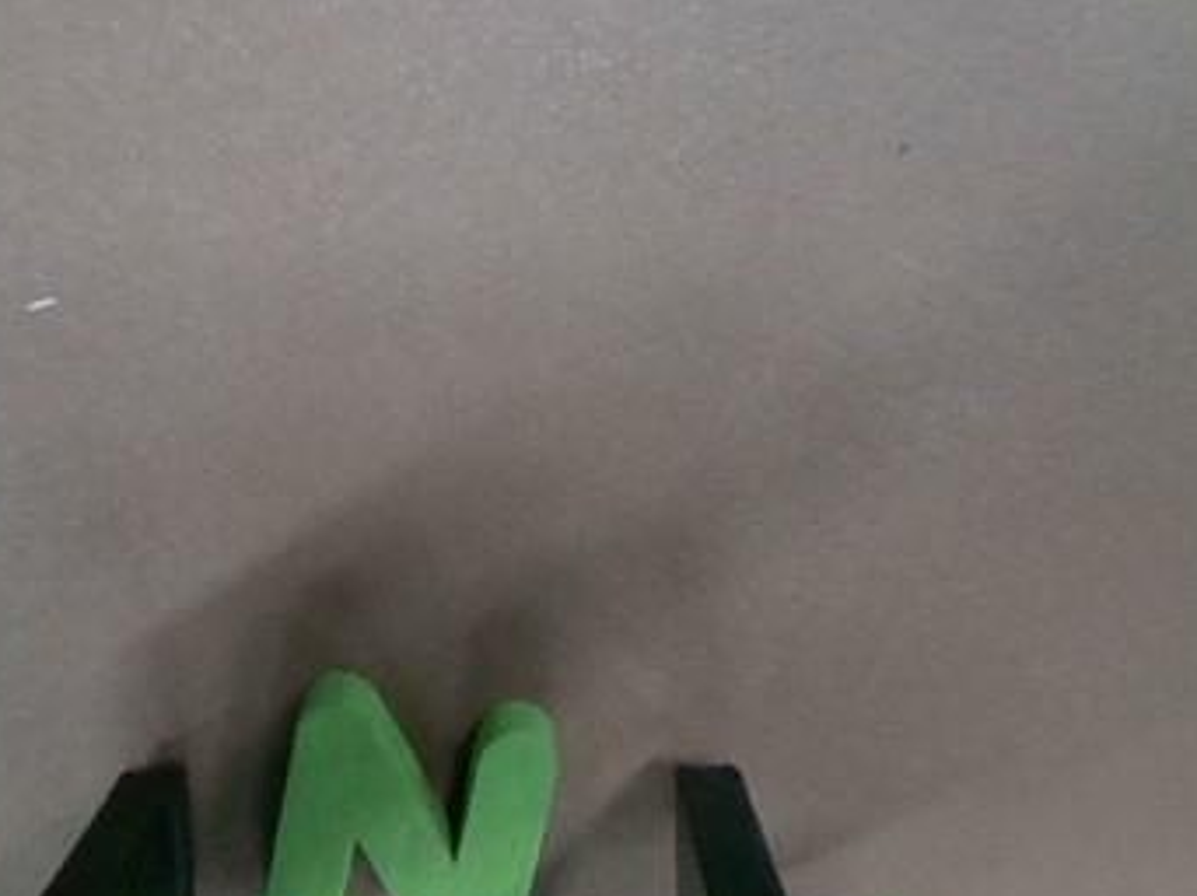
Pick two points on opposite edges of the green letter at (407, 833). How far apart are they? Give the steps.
Physical size ~ 2.9 cm
Edge pixels: (283, 812), (538, 857)
Size in pixels = sqrt((538 - 283)**2 + (857 - 812)**2) = 259 px
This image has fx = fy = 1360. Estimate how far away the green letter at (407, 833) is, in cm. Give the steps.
Depth = focal length * physical size / size in pixels = 1360 * 2.9 / 259 = 15.2 cm
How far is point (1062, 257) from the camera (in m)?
0.155
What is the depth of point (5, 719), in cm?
15.4
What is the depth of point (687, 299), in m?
0.152
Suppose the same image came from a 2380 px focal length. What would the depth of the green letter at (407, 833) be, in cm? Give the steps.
Depth = focal length * physical size / size in pixels = 2380 * 2.9 / 259 = 26.6 cm
